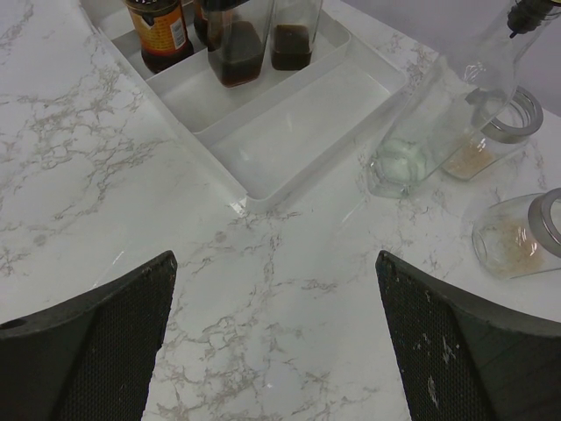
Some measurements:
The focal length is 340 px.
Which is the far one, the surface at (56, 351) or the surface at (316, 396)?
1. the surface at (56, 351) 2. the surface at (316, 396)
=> 2
